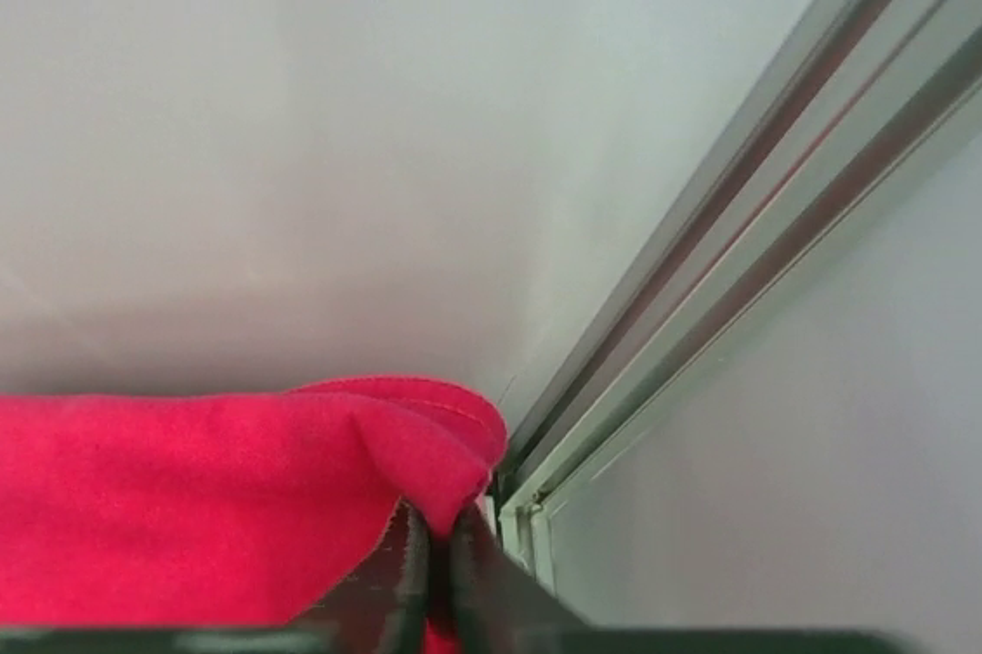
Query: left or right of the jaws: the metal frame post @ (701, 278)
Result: right
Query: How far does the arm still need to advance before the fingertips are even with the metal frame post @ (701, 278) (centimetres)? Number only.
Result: 6.8
